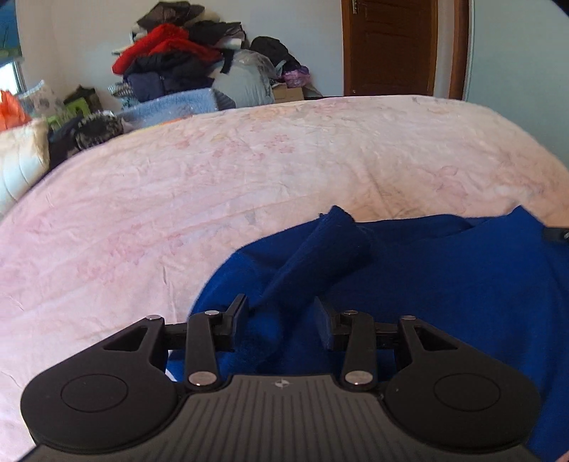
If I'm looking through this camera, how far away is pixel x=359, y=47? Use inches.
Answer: 68.8 inches
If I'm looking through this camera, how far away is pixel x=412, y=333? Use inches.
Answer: 3.1 inches
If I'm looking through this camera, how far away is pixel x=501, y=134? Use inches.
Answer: 15.9 inches
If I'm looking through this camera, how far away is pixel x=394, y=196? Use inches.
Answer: 11.0 inches
